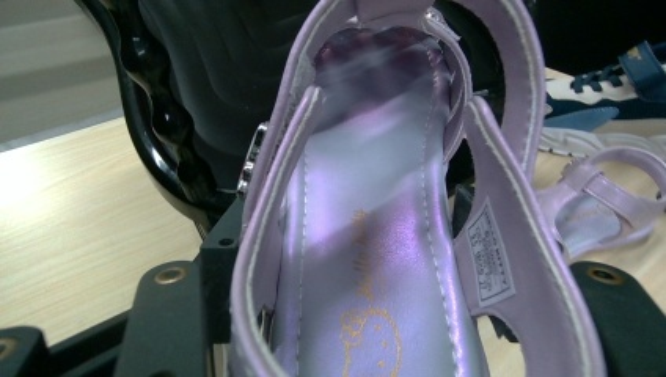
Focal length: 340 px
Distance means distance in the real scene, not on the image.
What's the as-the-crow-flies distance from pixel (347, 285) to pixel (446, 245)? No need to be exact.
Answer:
3 cm
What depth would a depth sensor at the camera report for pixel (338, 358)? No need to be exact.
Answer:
7 cm
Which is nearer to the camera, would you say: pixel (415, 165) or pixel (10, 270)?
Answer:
Pixel (415, 165)
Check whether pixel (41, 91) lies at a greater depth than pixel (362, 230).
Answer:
Yes
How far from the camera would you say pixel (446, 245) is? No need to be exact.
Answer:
9 cm
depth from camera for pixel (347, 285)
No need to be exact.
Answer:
8 cm
